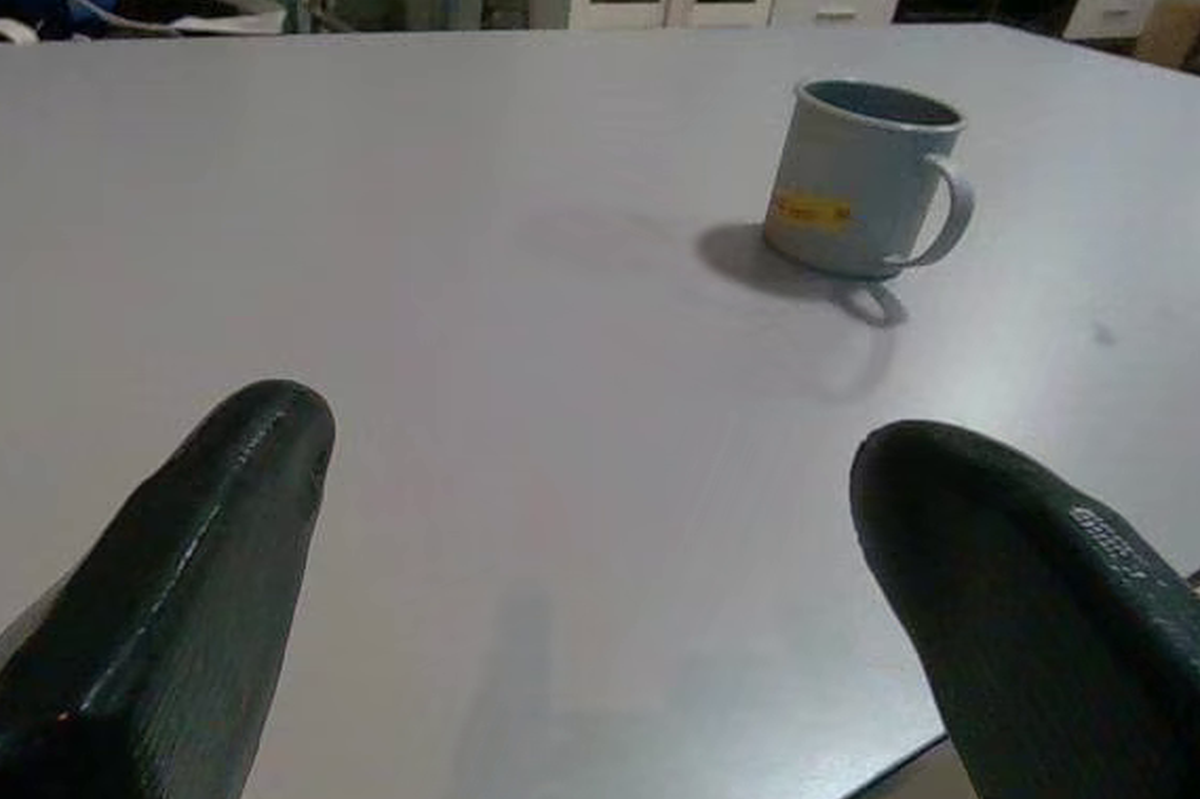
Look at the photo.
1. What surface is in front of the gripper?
It is a smooth, pale grey tabletop.
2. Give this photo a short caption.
Gripper facing a grey mug
3. What is the distance between the camera and the mug seen at (863, 180), in cm?
around 40.4 cm
4. To pick up the mug seen at (863, 180), how wide is it across, in cm?
around 9.4 cm
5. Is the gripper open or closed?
It's open.
